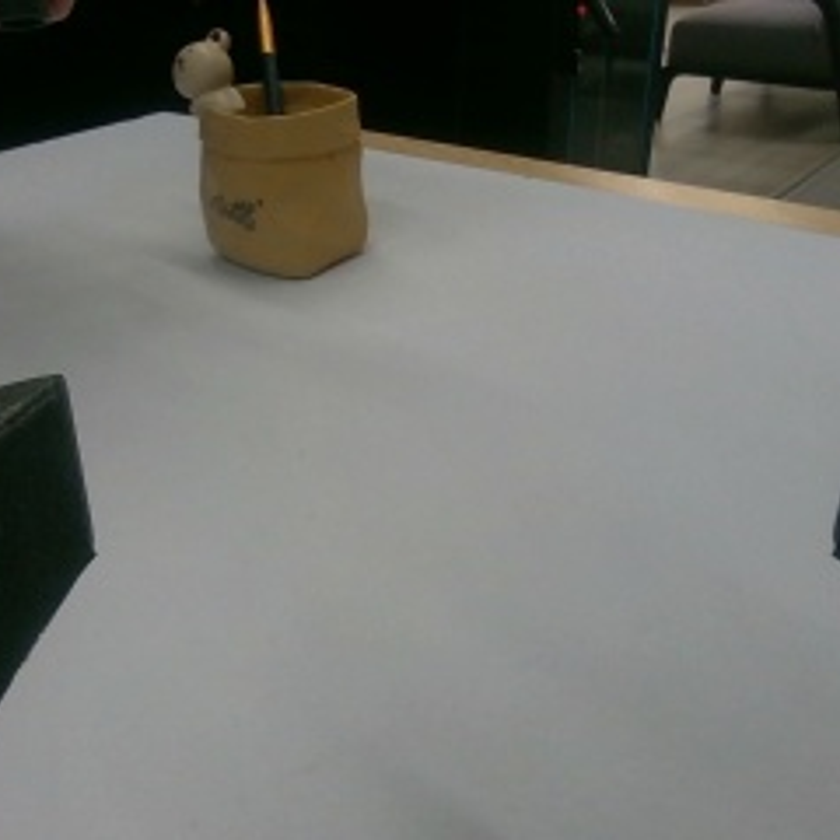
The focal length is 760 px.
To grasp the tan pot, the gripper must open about 8 cm.
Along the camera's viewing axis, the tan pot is 34 cm out.
